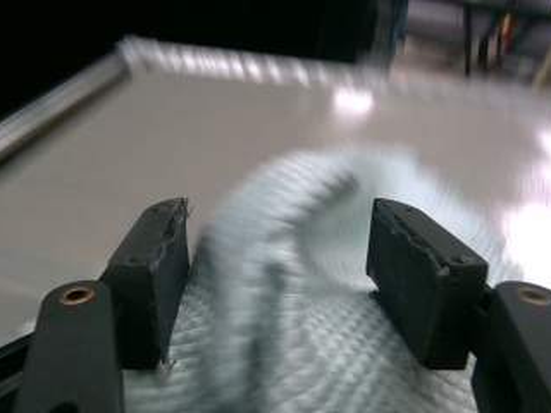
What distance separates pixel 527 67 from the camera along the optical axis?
10.101 feet

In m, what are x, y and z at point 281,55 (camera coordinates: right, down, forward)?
(0.021, -0.589, 1.465)

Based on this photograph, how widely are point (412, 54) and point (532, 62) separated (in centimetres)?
89.7

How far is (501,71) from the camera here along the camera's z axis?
3148mm

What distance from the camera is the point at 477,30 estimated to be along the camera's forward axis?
307.7 centimetres

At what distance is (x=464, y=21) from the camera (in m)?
2.859

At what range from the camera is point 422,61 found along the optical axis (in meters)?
3.304

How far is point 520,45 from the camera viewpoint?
3.008m

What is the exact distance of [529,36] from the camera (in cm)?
294.8

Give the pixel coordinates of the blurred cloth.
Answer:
(290,284)

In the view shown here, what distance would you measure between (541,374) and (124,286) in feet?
0.223

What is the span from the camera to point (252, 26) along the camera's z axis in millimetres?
1403

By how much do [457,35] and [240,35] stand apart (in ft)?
7.291

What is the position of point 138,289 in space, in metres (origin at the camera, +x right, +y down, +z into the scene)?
(-0.026, 0.016, 0.071)
